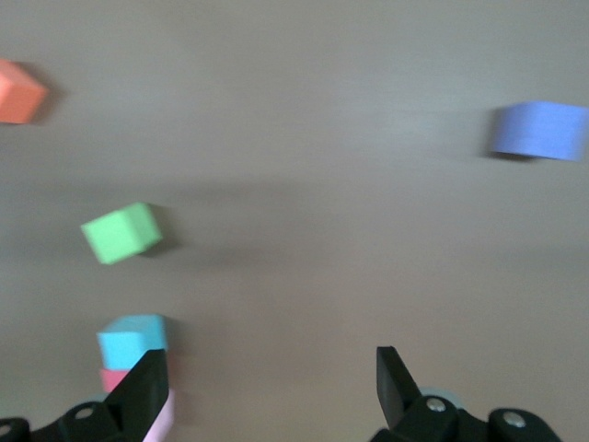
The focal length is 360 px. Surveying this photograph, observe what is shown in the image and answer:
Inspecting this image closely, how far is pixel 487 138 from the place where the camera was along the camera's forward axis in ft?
1.525

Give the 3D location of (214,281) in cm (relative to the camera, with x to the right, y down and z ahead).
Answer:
(-12.4, 8.9, 54.0)

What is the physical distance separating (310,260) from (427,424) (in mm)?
425

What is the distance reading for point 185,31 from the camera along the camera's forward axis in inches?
18.53

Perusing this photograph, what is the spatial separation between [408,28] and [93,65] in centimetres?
42.6

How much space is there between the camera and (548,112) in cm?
39.8

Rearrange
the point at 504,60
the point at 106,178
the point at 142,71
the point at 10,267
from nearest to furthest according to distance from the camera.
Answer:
the point at 504,60
the point at 142,71
the point at 106,178
the point at 10,267

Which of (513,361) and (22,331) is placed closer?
(513,361)

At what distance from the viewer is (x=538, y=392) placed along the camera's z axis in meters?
0.531

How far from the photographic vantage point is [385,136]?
47.6 cm

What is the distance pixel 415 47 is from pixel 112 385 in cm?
63.3

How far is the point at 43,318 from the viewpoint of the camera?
0.581 meters

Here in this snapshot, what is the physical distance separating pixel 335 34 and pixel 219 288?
39.1 cm

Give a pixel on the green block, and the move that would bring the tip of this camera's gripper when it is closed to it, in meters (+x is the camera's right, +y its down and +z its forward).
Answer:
[122,233], offset (-0.219, -0.045, 0.306)

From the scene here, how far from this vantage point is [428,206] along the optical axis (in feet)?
1.606

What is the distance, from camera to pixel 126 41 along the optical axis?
480mm

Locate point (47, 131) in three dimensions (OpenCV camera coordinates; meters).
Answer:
(-0.364, -0.133, 0.515)

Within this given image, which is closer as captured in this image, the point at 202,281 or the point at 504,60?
the point at 504,60
